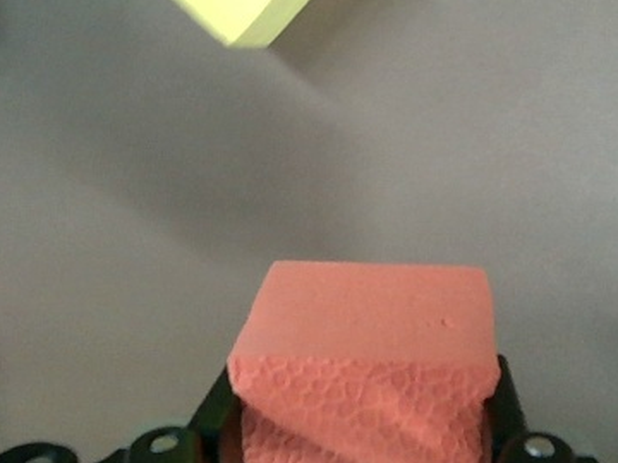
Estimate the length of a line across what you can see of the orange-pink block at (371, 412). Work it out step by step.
True size ≈ 4.9 cm
Opposite edges: (244, 411), (481, 414)
Size in the image = √((481 - 244)² + (414 - 411)²) = 237 px
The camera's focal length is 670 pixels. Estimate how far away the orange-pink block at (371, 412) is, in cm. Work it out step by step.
Depth = focal length · true size / size in the image = 670 · 4.9 / 237 = 13.9 cm
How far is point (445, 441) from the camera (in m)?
0.133
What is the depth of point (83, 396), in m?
0.327
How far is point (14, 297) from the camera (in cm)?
31.9
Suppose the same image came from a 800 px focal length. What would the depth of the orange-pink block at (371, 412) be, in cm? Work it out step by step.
Depth = focal length · true size / size in the image = 800 · 4.9 / 237 = 16.5 cm
